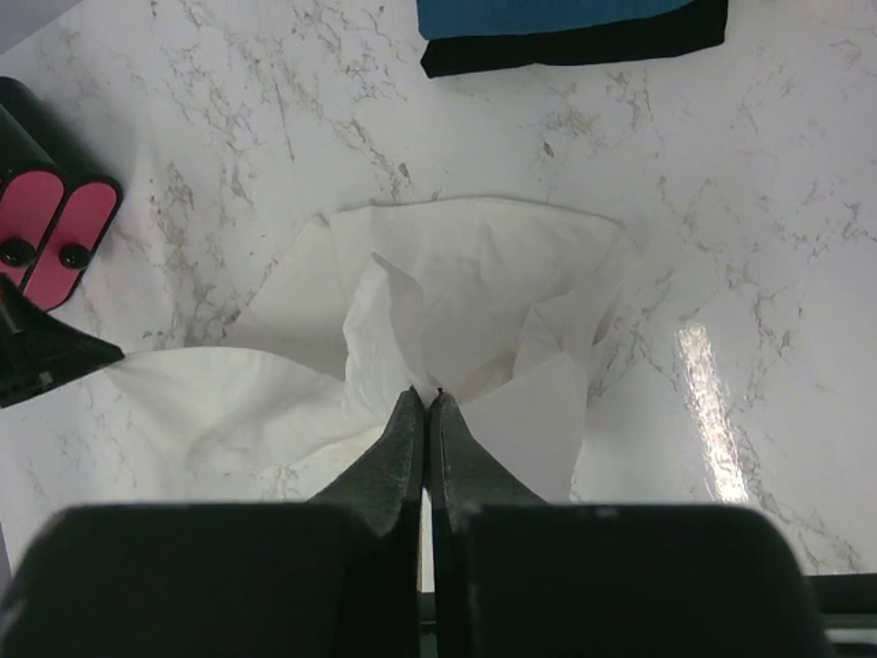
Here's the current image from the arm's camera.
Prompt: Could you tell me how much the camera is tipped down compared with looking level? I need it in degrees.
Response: 69

